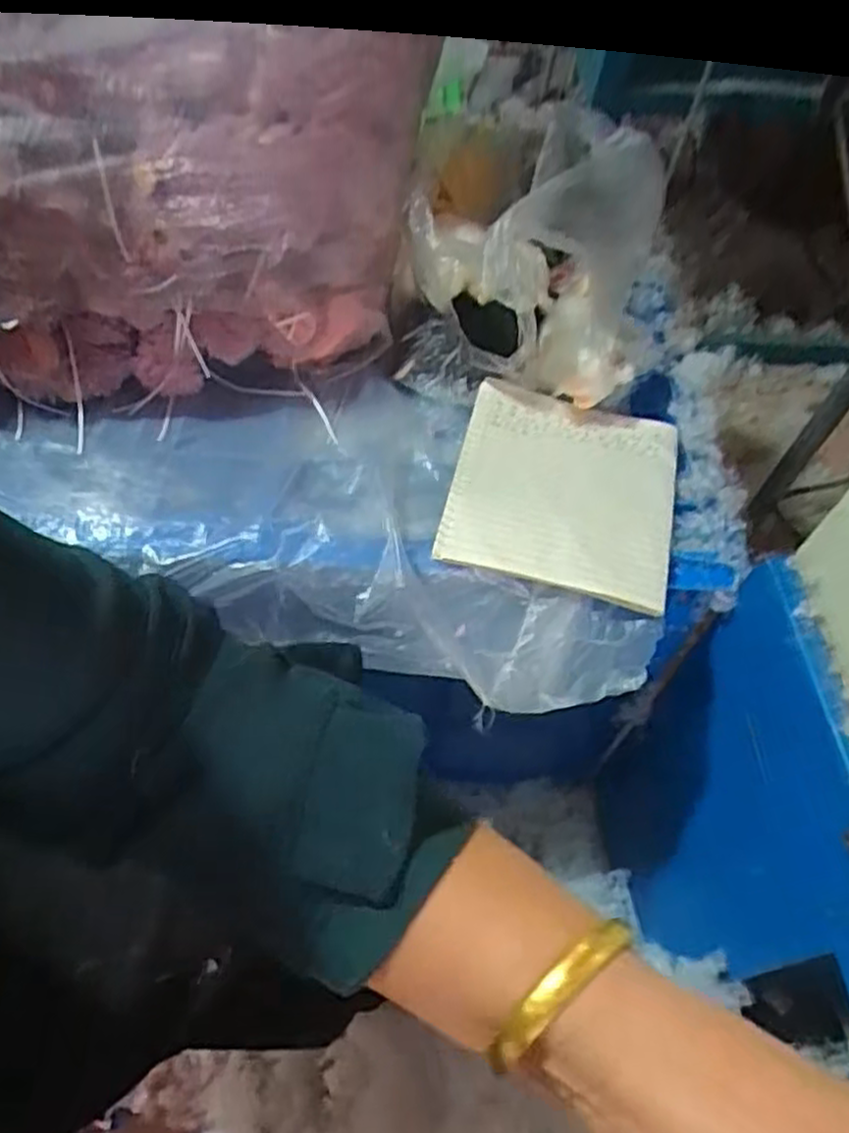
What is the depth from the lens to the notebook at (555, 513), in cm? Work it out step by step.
Opposite edges: (454, 471), (672, 529)
Real size parallel to the image plane: about 18.0 cm
Size in the image = sqrt((672 - 454)^2 + (529 - 471)^2) = 226 px
Focal length: about 770 px
Depth = focal length * real size / size in the image = 770 * 18.0 / 226 = 61.3 cm
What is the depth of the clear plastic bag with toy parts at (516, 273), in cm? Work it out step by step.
Opposite edges: (570, 102), (572, 404)
Real size parallel to the image plane: about 28.2 cm
Size in the image = sqrt((572 - 570)^2 + (404 - 102)^2) = 302 px
Depth = focal length * real size / size in the image = 770 * 28.2 / 302 = 71.9 cm
